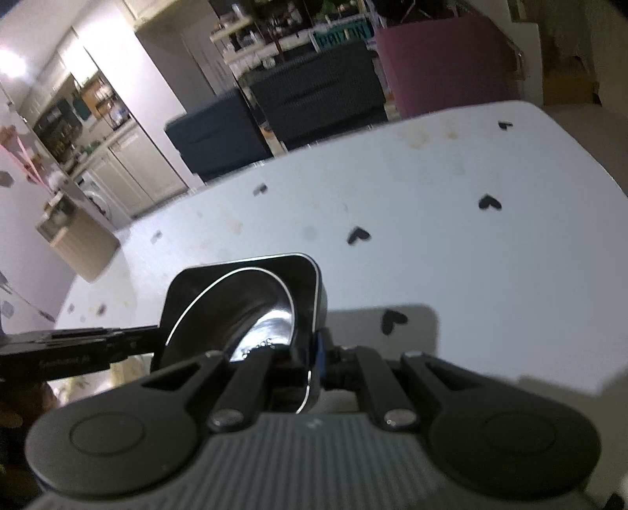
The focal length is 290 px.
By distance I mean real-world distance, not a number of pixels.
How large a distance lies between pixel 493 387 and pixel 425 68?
1.724m

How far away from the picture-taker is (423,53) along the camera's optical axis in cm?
116.7

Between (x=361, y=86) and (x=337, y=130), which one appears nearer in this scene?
(x=361, y=86)

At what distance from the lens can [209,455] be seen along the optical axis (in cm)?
4.4

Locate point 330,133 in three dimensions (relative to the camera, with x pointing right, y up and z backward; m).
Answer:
(0.046, 0.447, -0.872)

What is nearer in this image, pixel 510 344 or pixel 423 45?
pixel 510 344

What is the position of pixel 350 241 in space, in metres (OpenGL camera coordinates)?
(0.042, 0.037, -0.360)

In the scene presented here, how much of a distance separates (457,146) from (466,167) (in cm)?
5.4

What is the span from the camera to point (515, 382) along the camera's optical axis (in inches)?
7.71

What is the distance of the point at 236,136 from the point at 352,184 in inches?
23.31

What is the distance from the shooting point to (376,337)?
0.904 ft

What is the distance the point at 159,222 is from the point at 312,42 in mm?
1527

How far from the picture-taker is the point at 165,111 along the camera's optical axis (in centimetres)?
171.8

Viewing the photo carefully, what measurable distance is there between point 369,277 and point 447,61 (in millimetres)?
1600

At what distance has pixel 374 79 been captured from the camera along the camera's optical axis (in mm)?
729

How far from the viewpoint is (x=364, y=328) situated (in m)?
0.286

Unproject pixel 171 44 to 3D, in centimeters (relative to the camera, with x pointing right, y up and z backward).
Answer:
(-112.0, 174.7, -152.6)

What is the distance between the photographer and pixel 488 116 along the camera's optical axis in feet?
1.304

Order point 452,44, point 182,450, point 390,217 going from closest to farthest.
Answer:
point 182,450
point 390,217
point 452,44

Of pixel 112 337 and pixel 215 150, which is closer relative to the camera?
pixel 112 337

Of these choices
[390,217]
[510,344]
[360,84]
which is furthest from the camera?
[360,84]

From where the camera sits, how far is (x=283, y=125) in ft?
2.743

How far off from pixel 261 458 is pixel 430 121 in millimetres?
545
